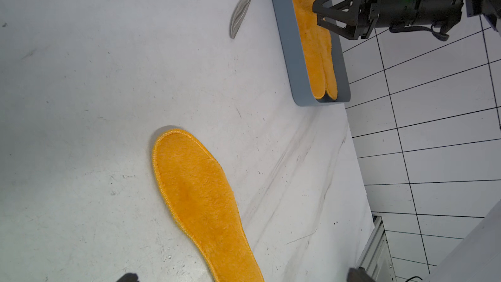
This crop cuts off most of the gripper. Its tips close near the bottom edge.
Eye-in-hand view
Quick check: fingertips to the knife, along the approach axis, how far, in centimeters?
33.5 centimeters
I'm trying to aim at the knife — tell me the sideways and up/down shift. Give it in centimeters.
0.6 centimeters to the right / 13.4 centimeters up
